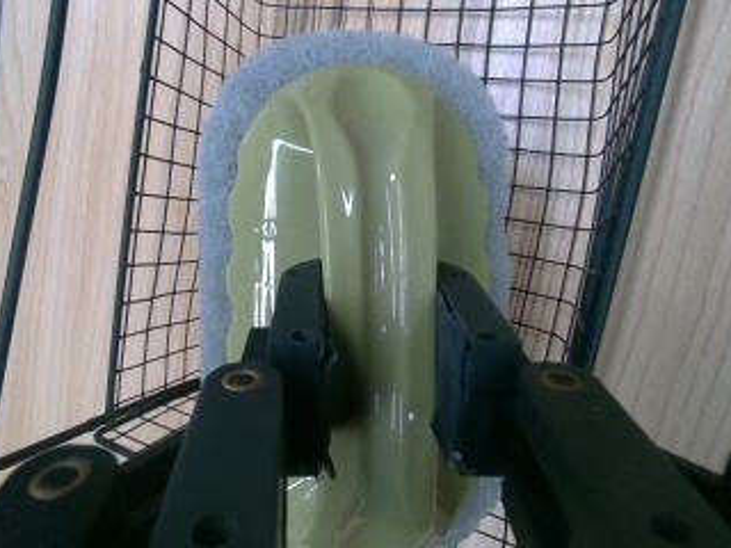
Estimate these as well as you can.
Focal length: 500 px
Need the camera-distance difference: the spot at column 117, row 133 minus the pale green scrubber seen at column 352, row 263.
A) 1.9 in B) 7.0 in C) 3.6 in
B

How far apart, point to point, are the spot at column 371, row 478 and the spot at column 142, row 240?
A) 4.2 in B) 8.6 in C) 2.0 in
B

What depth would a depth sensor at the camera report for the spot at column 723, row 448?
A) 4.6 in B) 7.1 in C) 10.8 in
B

